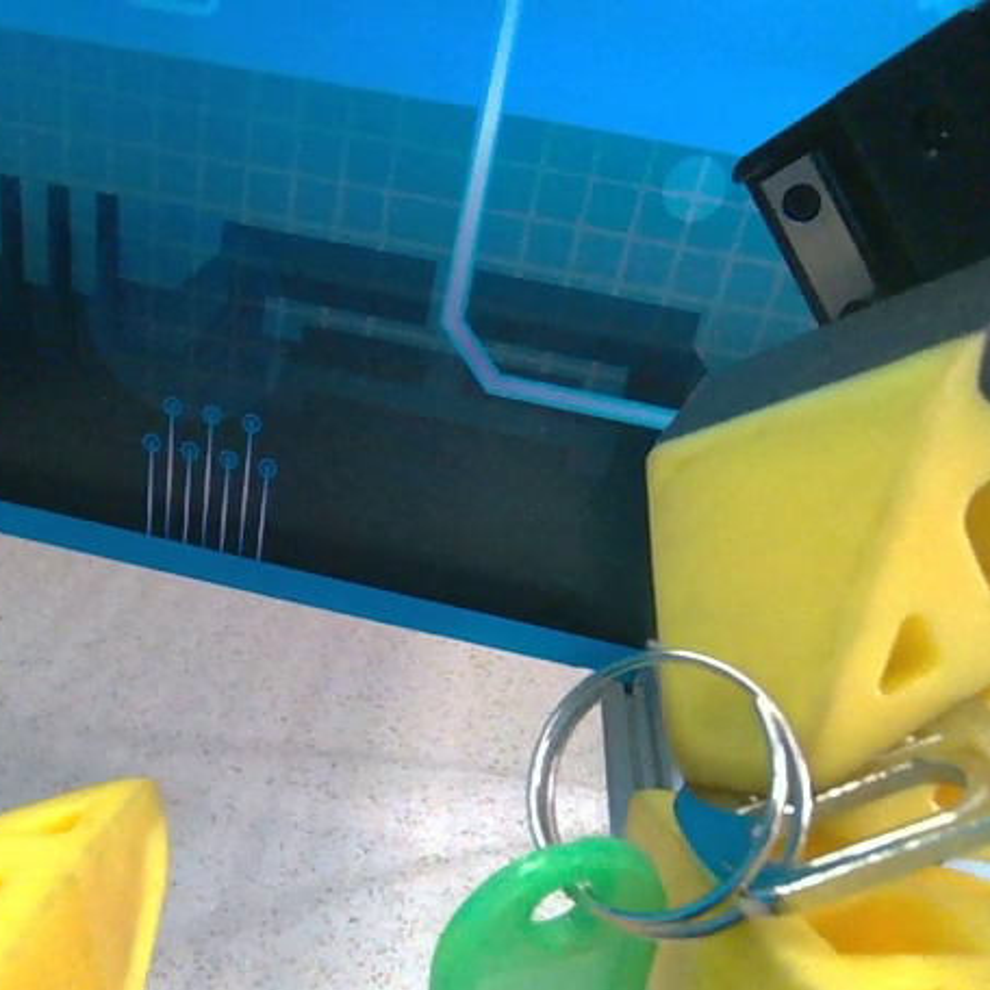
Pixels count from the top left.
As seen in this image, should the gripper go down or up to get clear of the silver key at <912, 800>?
down
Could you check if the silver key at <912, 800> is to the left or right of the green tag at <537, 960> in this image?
right
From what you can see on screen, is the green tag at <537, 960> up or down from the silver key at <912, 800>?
down
